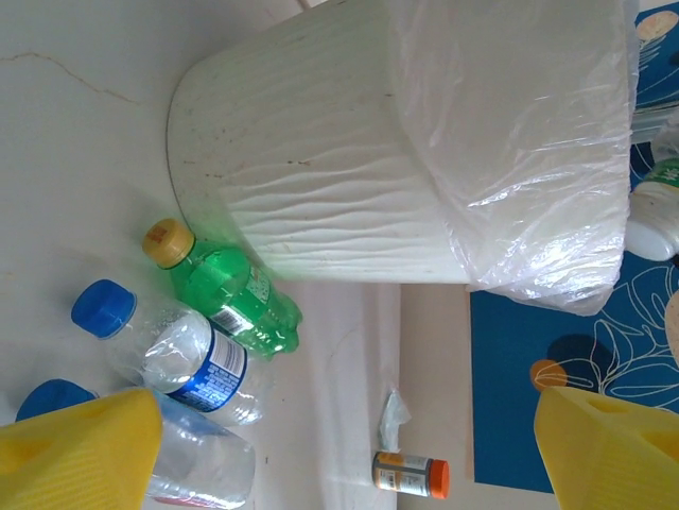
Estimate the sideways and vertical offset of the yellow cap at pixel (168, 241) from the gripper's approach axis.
left: 11.4 cm, down: 3.7 cm
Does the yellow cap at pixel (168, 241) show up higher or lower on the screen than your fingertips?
higher
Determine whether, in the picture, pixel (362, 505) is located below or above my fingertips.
below
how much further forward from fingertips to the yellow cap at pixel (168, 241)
17.5 cm
